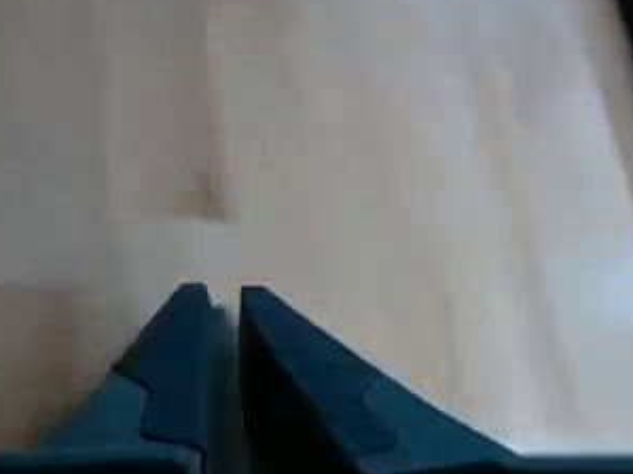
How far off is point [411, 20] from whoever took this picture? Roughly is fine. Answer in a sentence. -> Point [411, 20] lies at roughly 30 cm from the camera.
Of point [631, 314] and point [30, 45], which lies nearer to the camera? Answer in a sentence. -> From the camera's viewpoint, the closer of point [631, 314] and point [30, 45] is point [30, 45].
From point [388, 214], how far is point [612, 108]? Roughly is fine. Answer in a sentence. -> Point [388, 214] and point [612, 108] are 21 cm apart.
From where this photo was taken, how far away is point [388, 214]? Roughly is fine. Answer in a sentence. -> Point [388, 214] sits 26 cm from the camera.
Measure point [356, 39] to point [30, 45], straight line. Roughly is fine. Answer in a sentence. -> The distance from point [356, 39] to point [30, 45] is 14 cm.
